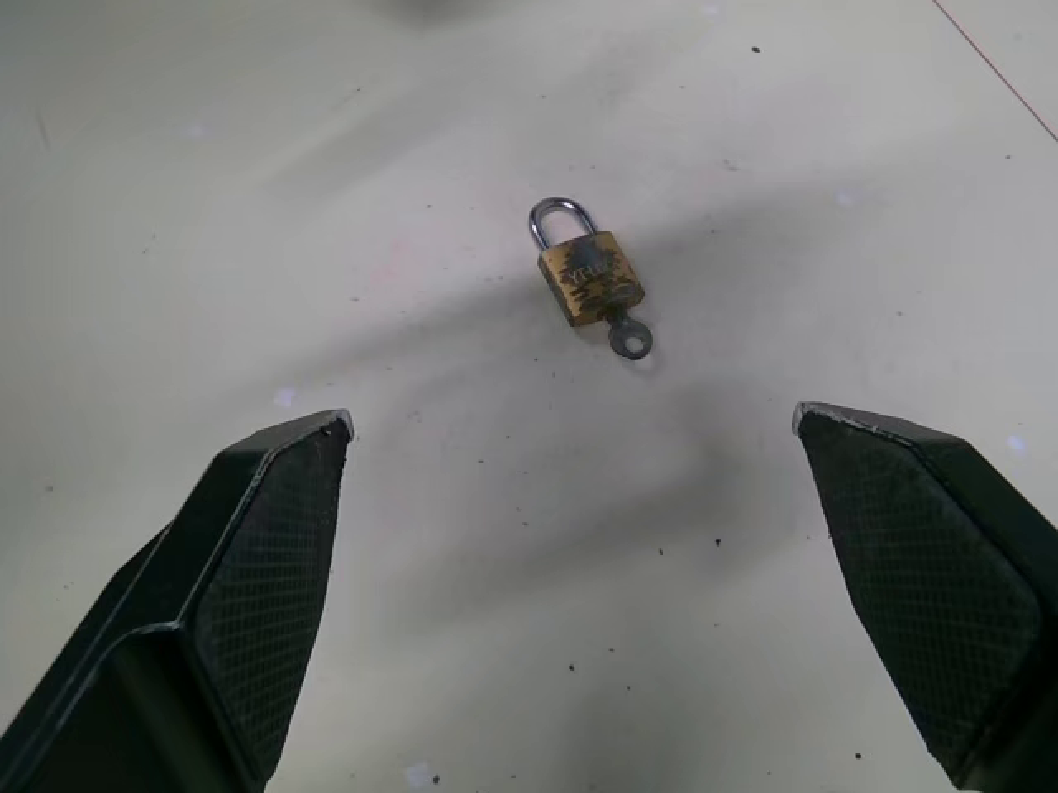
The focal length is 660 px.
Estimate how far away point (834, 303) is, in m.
0.182
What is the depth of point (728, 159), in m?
0.199
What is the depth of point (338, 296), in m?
0.175
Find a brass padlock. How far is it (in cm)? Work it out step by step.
Location: (589, 275)
Edge pixels: (556, 298), (627, 260)
Size in pixels = √((627 − 556)² + (298 − 260)²) = 81 px
Actual size ≈ 2.1 cm
Depth = focal length × actual size ÷ size in pixels = 660 × 2.1 ÷ 81 = 17.1 cm
